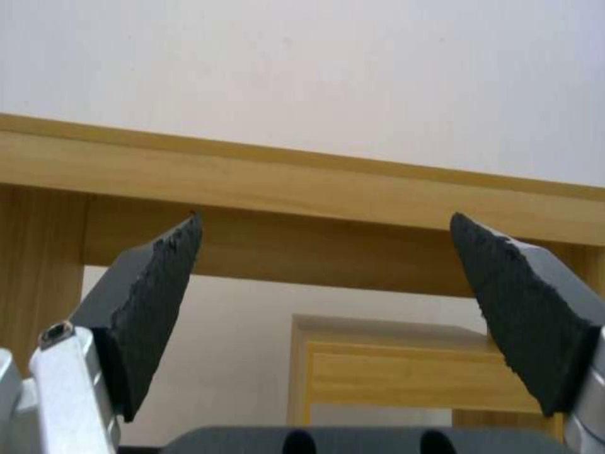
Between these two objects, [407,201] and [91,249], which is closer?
[407,201]

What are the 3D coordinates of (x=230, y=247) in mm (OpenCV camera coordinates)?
(-236, 50, 982)

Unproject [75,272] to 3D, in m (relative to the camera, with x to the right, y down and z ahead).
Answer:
(-0.692, 0.103, 0.919)

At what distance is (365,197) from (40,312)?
84.7cm

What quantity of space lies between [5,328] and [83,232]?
0.315 m

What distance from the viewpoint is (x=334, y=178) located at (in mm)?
632

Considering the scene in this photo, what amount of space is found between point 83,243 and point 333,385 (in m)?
0.848

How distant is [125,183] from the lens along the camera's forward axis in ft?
2.030

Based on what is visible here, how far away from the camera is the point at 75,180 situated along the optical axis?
617mm

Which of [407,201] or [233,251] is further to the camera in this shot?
[233,251]

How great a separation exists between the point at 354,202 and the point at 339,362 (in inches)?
9.70

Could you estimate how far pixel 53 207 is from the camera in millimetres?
801

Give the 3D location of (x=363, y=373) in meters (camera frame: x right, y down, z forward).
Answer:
(0.121, 0.223, 0.618)

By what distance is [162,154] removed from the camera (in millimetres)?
626

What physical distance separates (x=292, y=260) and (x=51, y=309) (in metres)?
0.678

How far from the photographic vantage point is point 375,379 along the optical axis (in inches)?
24.29

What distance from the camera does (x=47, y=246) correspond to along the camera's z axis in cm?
78.7

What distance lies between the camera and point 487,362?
62.1 centimetres

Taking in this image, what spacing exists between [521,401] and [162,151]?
2.682 ft

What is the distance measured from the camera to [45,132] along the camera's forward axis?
2.048 ft
